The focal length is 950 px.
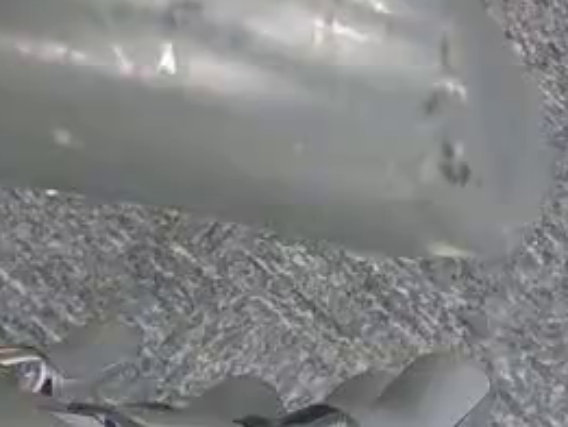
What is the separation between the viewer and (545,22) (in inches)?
30.26

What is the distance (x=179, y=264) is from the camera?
2.329ft

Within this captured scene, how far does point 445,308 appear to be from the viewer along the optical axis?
75.5 centimetres

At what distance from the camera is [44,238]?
27.02 inches

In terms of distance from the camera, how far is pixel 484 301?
76.2 centimetres

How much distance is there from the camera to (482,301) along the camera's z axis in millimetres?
761

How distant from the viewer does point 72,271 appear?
2.269 feet
